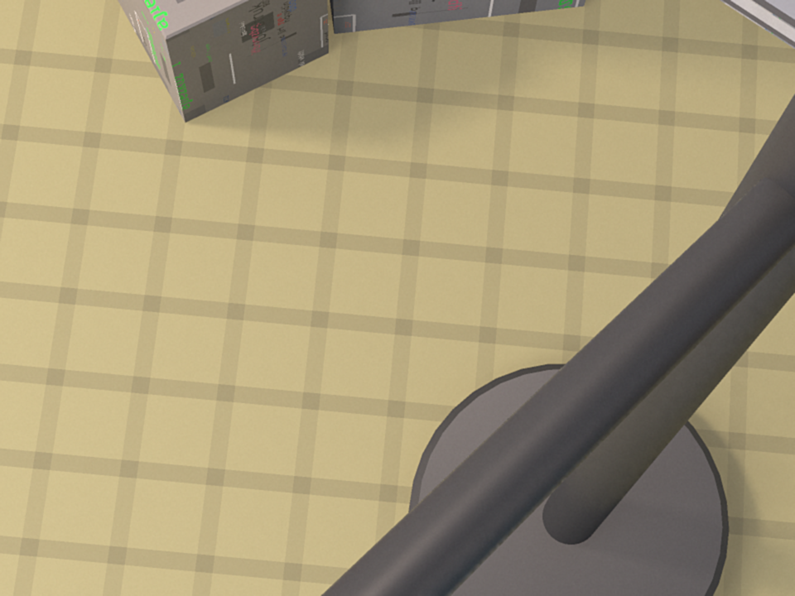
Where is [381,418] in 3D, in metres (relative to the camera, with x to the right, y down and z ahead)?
(-0.006, 0.044, 0.621)

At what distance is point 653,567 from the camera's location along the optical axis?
593 mm

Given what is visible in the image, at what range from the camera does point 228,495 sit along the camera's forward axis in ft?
2.00

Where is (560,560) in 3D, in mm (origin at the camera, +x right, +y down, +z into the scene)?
(56, 91, 593)

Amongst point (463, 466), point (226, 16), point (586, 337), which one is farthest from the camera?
point (586, 337)

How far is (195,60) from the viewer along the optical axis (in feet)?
2.00

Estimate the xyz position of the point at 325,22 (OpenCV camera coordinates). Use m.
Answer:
(-0.027, -0.102, 0.635)

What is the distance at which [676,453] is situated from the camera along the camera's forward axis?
605 millimetres

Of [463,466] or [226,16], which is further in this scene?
[226,16]

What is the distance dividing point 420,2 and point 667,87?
101mm

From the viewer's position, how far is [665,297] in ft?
0.83

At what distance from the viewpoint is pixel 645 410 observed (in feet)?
1.35

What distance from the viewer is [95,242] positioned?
2.092ft

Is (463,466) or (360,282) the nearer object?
(463,466)

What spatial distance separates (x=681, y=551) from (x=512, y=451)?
0.38 meters

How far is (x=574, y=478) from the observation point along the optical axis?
0.52 metres

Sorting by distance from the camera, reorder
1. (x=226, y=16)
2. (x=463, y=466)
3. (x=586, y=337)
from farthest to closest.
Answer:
(x=586, y=337) > (x=226, y=16) > (x=463, y=466)

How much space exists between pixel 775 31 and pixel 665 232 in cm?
9.5

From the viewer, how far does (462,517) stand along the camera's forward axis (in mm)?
221

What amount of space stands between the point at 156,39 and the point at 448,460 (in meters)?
0.18

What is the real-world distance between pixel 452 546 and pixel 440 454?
38.5cm

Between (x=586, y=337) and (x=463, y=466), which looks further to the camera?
(x=586, y=337)

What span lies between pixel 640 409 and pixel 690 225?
24.5cm
